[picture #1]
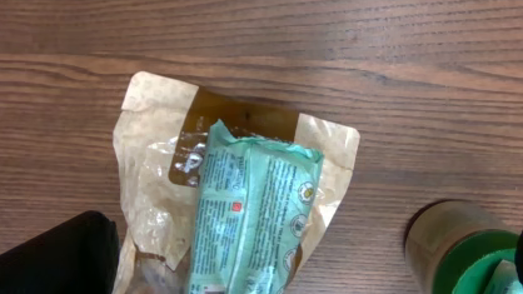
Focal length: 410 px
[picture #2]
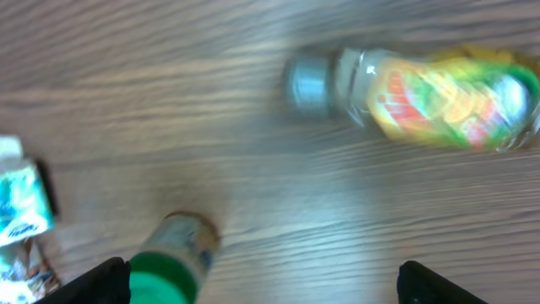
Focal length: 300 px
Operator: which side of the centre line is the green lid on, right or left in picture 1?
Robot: right
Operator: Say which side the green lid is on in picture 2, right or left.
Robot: left
